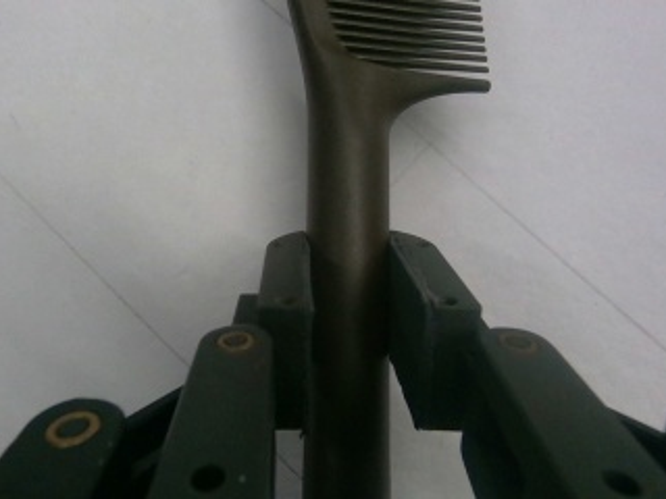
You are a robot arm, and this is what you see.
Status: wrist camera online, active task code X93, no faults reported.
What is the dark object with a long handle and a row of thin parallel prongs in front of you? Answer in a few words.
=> A comb
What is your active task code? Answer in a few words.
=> X93
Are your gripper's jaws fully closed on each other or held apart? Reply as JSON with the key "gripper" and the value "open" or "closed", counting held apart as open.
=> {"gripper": "open"}
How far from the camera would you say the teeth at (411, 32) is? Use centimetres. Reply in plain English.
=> 9.3 cm, roughly.
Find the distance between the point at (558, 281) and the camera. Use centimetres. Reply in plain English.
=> Around 12.9 cm.
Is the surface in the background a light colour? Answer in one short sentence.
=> Yes, the background surface is a light colour.
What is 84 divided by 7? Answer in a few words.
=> 12
